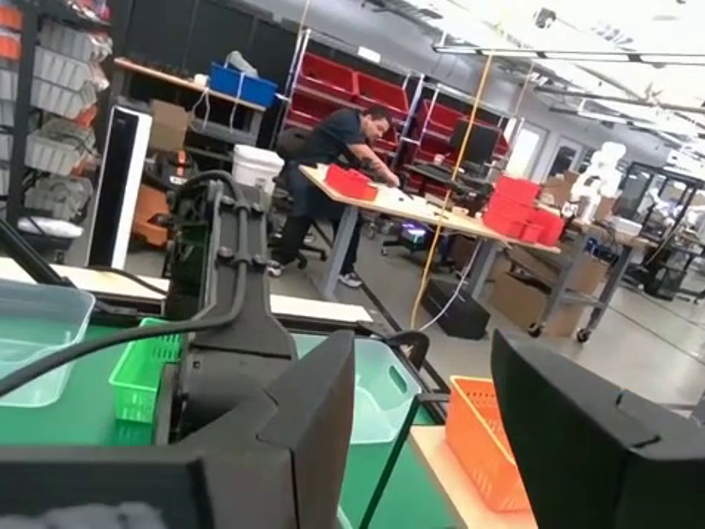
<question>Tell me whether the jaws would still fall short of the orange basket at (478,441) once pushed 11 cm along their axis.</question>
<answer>Yes.</answer>
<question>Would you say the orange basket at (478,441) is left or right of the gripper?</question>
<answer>Right.</answer>
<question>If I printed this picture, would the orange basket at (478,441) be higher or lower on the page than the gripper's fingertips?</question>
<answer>Lower.</answer>
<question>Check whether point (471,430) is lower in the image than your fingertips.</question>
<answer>Yes.</answer>
